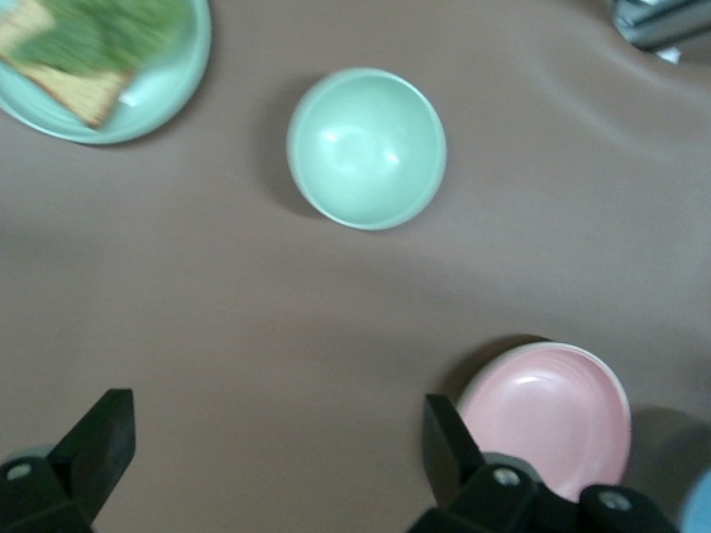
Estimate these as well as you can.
lateral correction for the pink plate at pixel column 545, row 417	right
depth at the pink plate at pixel column 545, row 417	50.7 cm
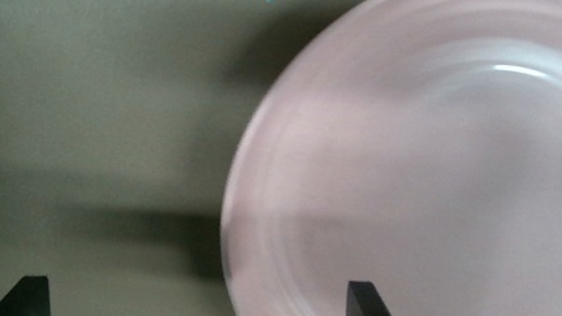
lateral correction for the pink plate at pixel column 461, row 190	right
depth at the pink plate at pixel column 461, row 190	20.0 cm
